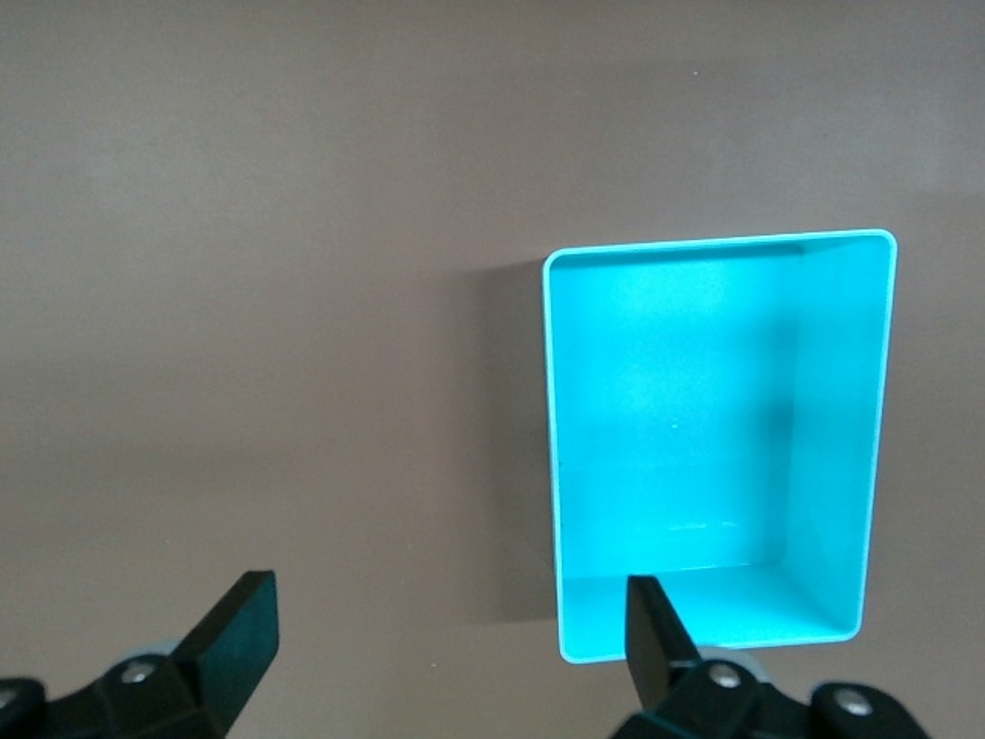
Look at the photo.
Relative to the TCP, is the teal bin @ column 716, row 368 off to the right? Write 1 for yes and 0 for no.
Answer: 1
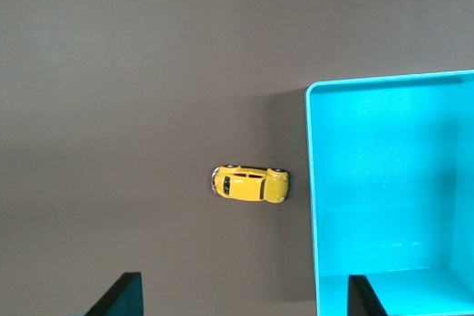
Relative to the TCP, is the car @ column 244, row 183 off to the right? Write 1 for yes and 0 for no.
Answer: 0
